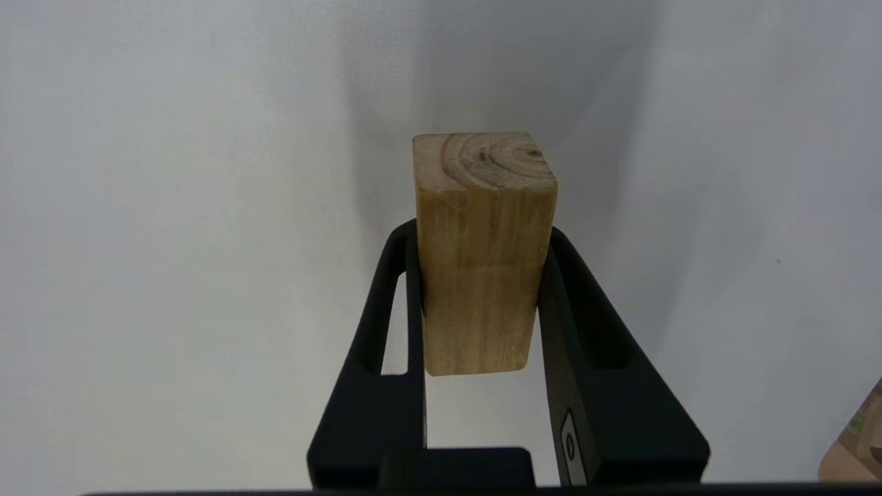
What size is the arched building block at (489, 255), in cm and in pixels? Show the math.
Actual size ≈ 6.3 cm
Endpoints: (483, 133), (496, 372)
Size in pixels = √((496 − 483)² + (372 − 133)²) = 239 px
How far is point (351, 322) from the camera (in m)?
0.168
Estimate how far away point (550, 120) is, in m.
0.127
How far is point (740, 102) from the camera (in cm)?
12.5
